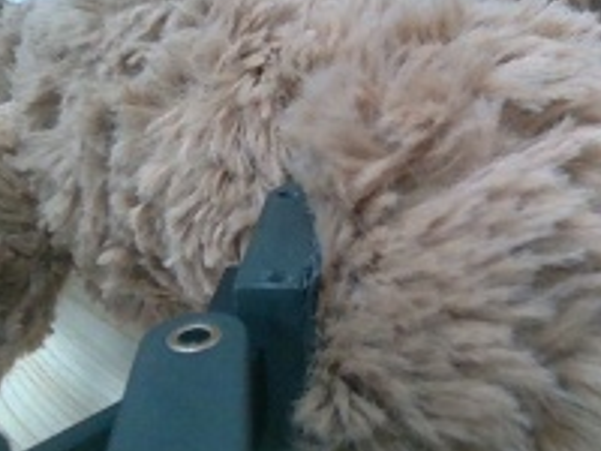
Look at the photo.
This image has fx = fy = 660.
**Question:** Which is more close to camera, the spot at column 217, row 55 or the spot at column 323, row 299? Tell me briefly.
**Answer:** Should be the spot at column 323, row 299.

**Question:** Estimate how far from the lens the spot at column 542, row 344 is. A rough figure will do. Tell me briefly.
**Answer:** Depth: 69 millimetres.

**Question:** the camera and the spot at column 596, row 413 less than 200 millimetres apart?
**Answer:** Yes

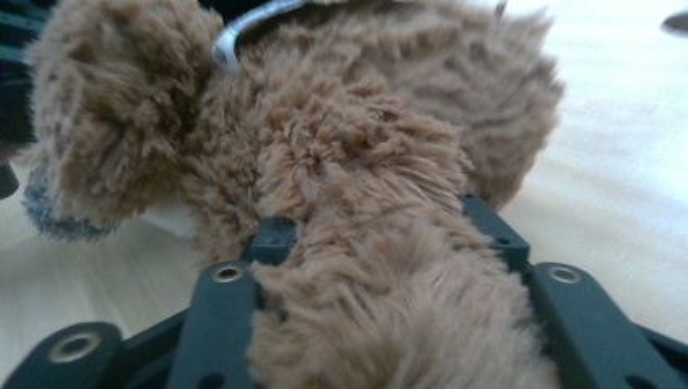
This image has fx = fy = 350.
**Question:** Which is more close to camera, the spot at column 489, row 156 or the spot at column 606, row 214? Tell me briefly.
**Answer:** Should be the spot at column 489, row 156.

**Question:** Estimate how far from the lens the spot at column 166, row 252 is. A rough figure will do. Tell me briefly.
**Answer:** Depth: 232 millimetres.

**Question:** the camera and the spot at column 614, row 268 less than 200 millimetres apart?
**Answer:** Yes

